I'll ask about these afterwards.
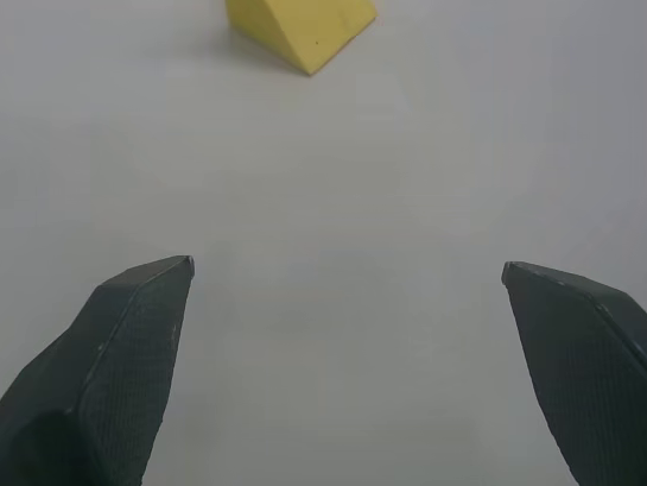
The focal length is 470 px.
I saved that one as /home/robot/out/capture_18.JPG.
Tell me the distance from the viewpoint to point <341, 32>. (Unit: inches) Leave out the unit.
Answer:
8.0
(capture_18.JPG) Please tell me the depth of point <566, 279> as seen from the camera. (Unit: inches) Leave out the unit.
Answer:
3.2
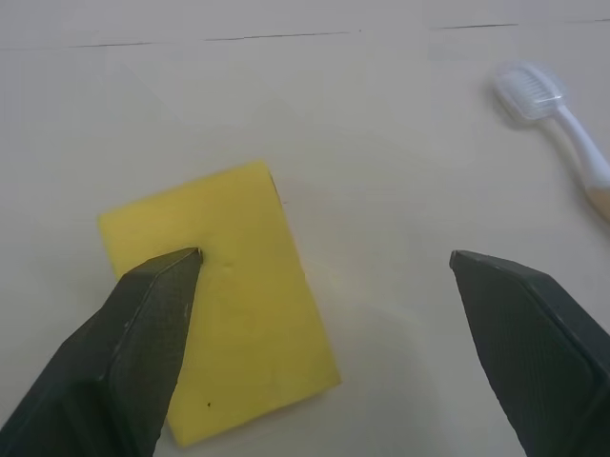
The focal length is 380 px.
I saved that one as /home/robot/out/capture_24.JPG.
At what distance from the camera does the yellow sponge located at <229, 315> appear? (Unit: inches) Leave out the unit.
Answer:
4.0
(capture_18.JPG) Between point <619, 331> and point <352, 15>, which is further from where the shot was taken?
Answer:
point <352, 15>
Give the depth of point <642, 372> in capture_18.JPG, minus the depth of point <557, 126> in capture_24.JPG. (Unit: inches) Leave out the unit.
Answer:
-4.9
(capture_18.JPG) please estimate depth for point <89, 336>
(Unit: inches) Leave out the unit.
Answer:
2.5
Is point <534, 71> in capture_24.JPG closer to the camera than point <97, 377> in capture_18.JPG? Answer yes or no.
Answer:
no
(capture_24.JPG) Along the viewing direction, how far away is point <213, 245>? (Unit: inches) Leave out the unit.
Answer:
4.1
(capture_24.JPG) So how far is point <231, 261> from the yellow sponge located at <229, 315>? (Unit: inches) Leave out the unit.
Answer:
0.6
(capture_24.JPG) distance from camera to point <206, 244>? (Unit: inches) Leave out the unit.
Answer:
4.1
